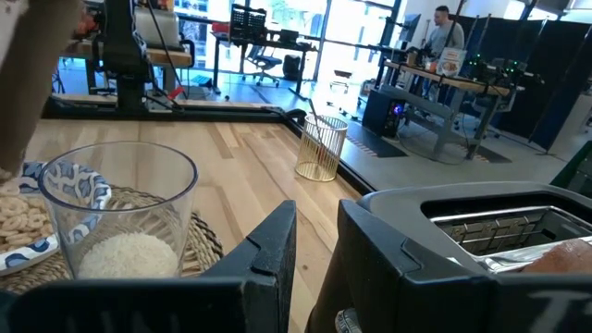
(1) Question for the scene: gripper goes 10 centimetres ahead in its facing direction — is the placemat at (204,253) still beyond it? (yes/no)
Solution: Yes
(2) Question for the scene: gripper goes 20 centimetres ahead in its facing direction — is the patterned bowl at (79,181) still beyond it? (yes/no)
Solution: No
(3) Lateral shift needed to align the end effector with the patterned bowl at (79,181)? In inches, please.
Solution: 5.8 inches left
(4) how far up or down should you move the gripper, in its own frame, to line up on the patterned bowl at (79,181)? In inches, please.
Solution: 0.8 inches down
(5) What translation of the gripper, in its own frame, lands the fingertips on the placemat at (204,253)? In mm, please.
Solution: 109 millimetres left, 148 millimetres down, 178 millimetres forward
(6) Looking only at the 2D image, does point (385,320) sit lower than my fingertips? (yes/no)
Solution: Yes
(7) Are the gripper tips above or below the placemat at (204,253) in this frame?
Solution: Above
